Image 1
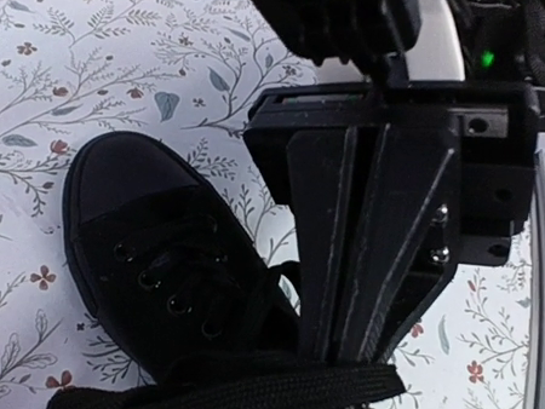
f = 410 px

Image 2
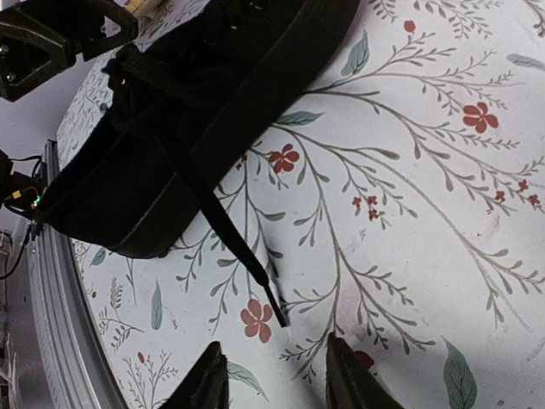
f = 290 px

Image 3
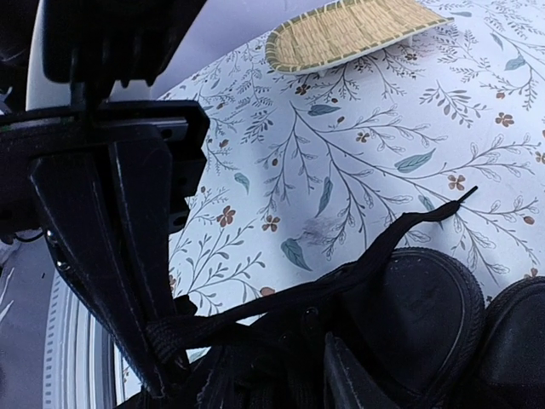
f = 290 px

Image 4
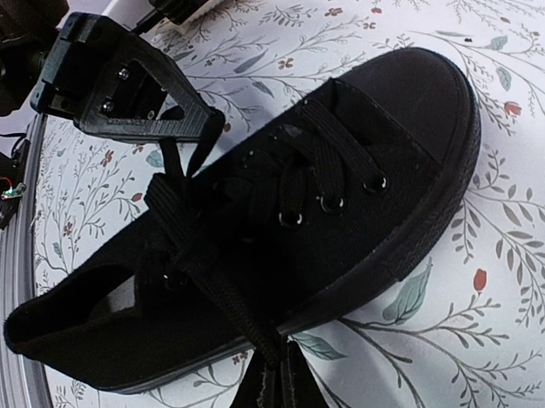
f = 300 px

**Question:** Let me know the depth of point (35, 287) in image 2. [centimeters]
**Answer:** 32.3 centimeters.

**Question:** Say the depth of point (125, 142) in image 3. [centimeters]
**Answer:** 8.5 centimeters.

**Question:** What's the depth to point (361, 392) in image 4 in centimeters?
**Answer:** 10.1 centimeters.

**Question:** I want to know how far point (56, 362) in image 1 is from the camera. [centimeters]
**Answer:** 16.1 centimeters.

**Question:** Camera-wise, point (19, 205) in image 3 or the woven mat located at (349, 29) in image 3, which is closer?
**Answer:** Point (19, 205) in image 3.

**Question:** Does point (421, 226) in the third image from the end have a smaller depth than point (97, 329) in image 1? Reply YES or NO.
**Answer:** YES.

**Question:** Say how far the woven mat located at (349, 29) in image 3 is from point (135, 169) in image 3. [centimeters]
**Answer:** 34.7 centimeters.

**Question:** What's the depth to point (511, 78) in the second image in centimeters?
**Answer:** 8.4 centimeters.

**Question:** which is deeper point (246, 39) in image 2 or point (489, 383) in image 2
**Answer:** Point (246, 39) in image 2.

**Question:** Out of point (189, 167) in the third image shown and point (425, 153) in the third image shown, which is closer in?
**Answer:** Point (189, 167) in the third image shown.

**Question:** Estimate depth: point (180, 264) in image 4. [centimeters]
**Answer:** 8.5 centimeters.

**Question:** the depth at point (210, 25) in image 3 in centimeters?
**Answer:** 47.5 centimeters.

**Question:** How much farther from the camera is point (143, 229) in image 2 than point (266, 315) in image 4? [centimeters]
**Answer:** 5.4 centimeters.

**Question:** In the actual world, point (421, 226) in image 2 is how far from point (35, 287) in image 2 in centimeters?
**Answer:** 47.6 centimeters.

